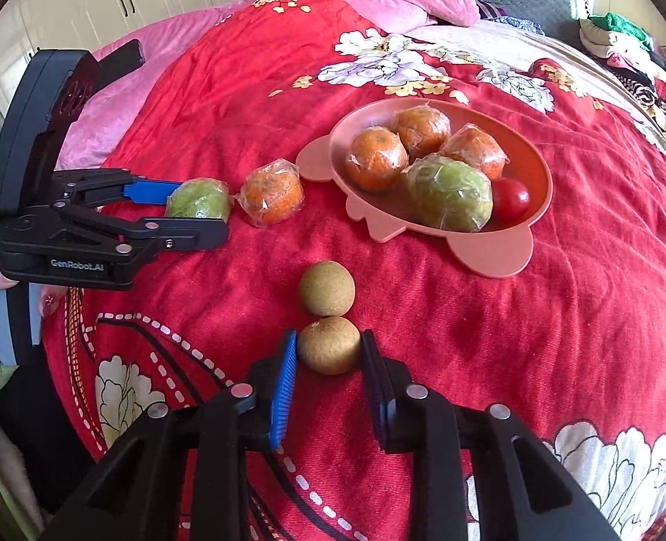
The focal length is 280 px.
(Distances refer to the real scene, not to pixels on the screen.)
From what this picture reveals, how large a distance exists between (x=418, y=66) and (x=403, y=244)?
289 millimetres

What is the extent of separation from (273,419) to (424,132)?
0.182 m

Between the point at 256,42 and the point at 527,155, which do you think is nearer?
the point at 527,155

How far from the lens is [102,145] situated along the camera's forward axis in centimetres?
28.9

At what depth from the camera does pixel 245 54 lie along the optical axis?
1.021 ft

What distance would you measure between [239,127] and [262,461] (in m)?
0.268

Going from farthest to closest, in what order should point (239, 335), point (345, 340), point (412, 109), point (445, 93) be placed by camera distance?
point (445, 93) > point (412, 109) > point (239, 335) > point (345, 340)

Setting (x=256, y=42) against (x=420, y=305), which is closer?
(x=420, y=305)

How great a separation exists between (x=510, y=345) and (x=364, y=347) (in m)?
0.064

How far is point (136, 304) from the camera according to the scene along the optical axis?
0.145 meters

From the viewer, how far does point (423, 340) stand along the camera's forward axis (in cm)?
11.5

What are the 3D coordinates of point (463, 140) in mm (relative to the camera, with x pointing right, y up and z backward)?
(80, 79, -144)

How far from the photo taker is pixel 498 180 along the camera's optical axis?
137mm

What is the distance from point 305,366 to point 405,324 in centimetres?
4.8

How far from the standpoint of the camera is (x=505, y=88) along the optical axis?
8.65 inches

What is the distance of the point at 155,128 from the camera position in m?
0.306

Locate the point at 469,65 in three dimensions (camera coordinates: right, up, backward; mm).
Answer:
(179, 265, -258)

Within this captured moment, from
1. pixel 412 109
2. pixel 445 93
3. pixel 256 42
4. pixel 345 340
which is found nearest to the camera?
pixel 345 340

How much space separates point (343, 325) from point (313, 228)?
0.065 metres

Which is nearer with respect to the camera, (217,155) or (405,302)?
(405,302)

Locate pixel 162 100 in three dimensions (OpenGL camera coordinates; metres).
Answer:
(-0.246, 0.247, -0.292)

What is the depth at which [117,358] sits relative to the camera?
13.1cm

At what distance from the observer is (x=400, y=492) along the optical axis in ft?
0.269
